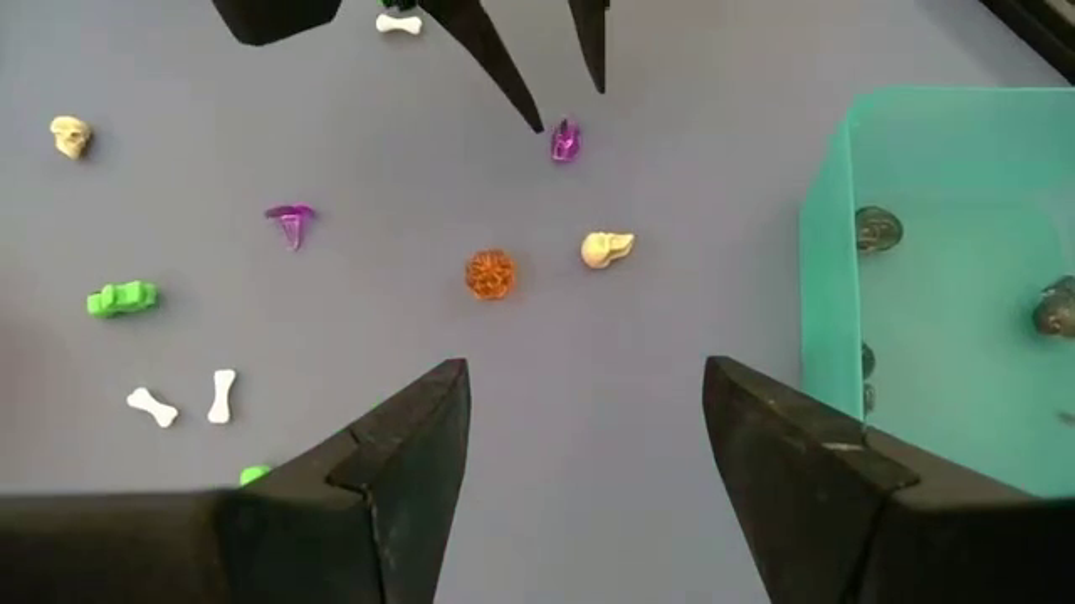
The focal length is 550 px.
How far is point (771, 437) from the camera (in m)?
0.081
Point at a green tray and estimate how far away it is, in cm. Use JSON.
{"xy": [941, 252], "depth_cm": 24.1}
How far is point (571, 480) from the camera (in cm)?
23.4
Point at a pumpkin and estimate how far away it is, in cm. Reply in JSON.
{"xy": [489, 272], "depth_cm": 25.4}
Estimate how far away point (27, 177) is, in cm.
30.7
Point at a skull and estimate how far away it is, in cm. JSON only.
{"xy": [605, 250], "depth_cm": 24.7}
